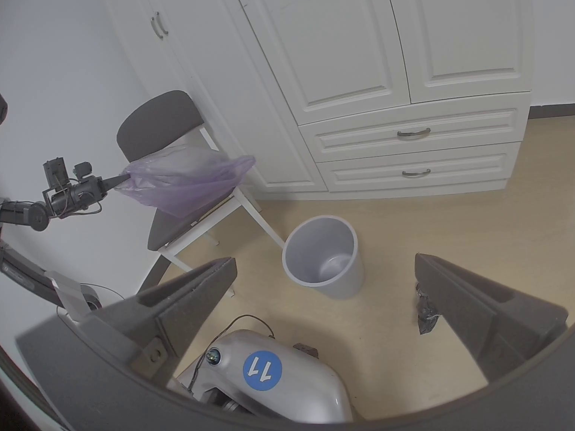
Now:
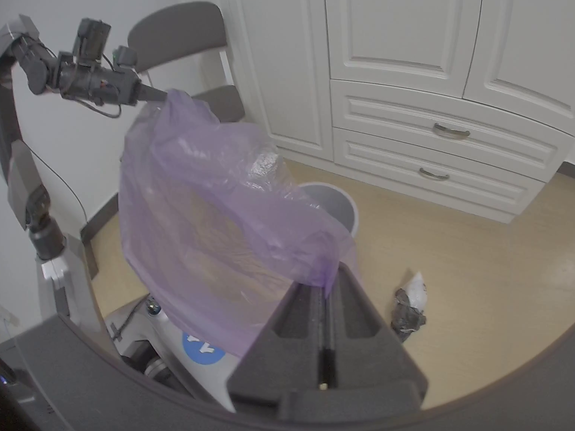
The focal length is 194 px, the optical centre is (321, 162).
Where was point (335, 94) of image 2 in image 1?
[306, 136]
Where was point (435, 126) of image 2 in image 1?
[399, 134]
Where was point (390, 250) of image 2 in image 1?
[400, 252]
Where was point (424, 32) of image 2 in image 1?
[357, 63]
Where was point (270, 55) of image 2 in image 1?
[242, 121]
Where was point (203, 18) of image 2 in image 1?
[173, 106]
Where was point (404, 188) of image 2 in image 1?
[397, 192]
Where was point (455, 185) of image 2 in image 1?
[439, 174]
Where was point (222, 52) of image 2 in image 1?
[201, 129]
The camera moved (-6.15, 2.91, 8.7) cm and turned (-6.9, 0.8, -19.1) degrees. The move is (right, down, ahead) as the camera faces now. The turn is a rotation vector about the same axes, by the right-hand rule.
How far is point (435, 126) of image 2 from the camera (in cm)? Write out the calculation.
Same point in image 1: (399, 134)
Lens distortion: too large to triangulate
Depth by eye ≈ 51.9 cm
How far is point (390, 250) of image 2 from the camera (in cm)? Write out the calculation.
Same point in image 1: (400, 252)
Lens distortion: too large to triangulate
Depth by eye ≈ 60.5 cm
